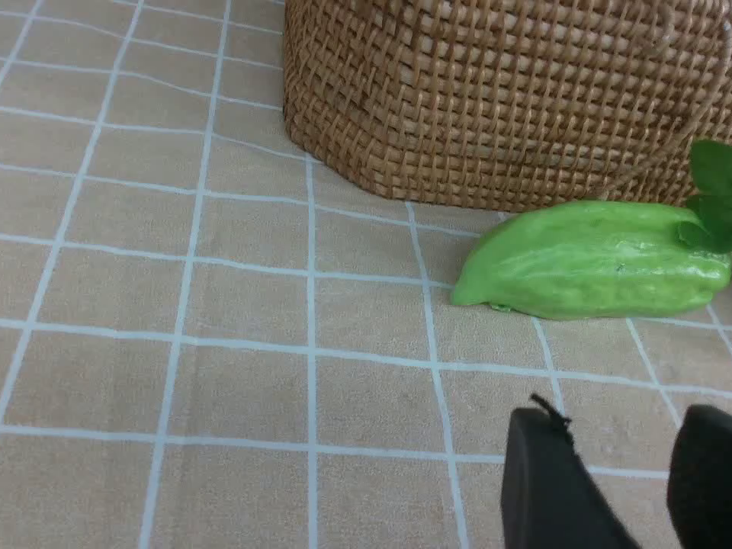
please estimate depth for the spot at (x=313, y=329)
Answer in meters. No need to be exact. around 0.25m
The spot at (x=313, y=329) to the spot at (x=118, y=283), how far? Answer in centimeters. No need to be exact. around 7cm
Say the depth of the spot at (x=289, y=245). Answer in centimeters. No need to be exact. around 28cm
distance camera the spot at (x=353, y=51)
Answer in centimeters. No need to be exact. around 28cm
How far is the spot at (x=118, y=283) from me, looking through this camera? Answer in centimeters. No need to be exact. around 24cm
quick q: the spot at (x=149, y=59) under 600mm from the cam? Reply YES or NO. YES
